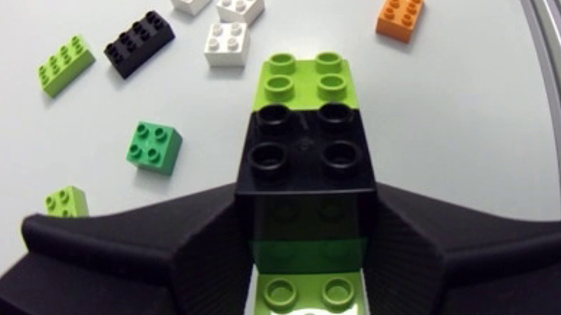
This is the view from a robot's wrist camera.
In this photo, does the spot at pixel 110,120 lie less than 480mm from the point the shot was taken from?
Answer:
Yes
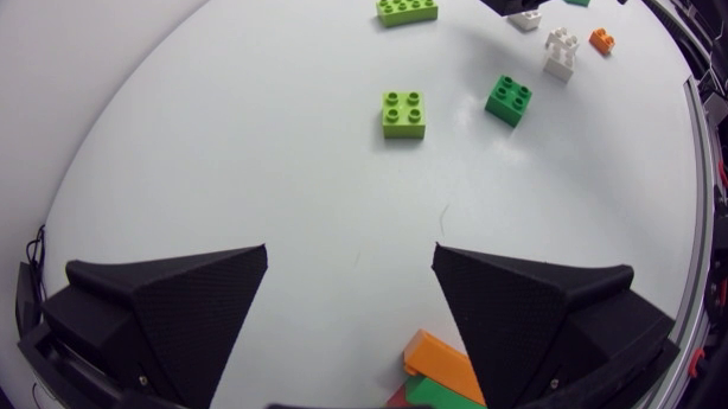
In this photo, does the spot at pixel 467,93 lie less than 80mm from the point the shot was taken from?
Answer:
No
